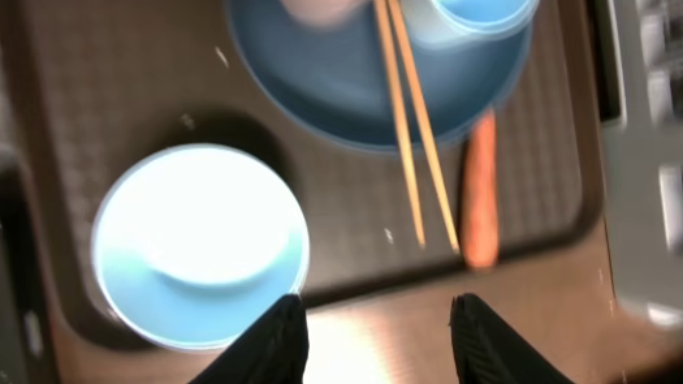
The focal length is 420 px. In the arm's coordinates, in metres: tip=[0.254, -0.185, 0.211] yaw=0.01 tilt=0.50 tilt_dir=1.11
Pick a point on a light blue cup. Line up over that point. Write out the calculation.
Light blue cup: pixel (199, 234)
Going straight down, the gripper lands at: (302, 211)
Gap right in the image ≈ -0.068 m
Gap up in the image ≈ -0.016 m
Image right, in the arm's axes = (cos(yaw), sin(yaw)) = (cos(0.01), sin(0.01)) = (1.000, 0.010)
Image up, in the arm's axes = (-sin(yaw), cos(yaw)) = (-0.010, 1.000)
Move = gap right * image right + gap up * image up = -0.068 * (1.000, 0.010) + (-0.016) * (-0.010, 1.000) = (-0.068, -0.017) m
Goal = tip + move = (0.254, -0.185) + (-0.068, -0.017) = (0.186, -0.202) m
Distance to move = sqrt((-0.068)^2 + (-0.017)^2) = 0.070 m
Already lined up (within 0.02 m)? 0.070 >= 0.02, so no
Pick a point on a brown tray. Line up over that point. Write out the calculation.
Brown tray: pixel (128, 87)
Going straight down, the gripper lands at: (302, 211)
Gap right in the image ≈ -0.114 m
Gap up in the image ≈ 0.082 m
Image right, in the arm's axes = (cos(yaw), sin(yaw)) = (cos(0.01), sin(0.01)) = (1.000, 0.010)
Image up, in the arm's axes = (-sin(yaw), cos(yaw)) = (-0.010, 1.000)
Move = gap right * image right + gap up * image up = -0.114 * (1.000, 0.010) + 0.082 * (-0.010, 1.000) = (-0.115, 0.081) m
Goal = tip + move = (0.254, -0.185) + (-0.115, 0.081) = (0.139, -0.104) m
Distance to move = sqrt((-0.115)^2 + 0.081^2) = 0.141 m
Already lined up (within 0.02 m)? 0.141 >= 0.02, so no
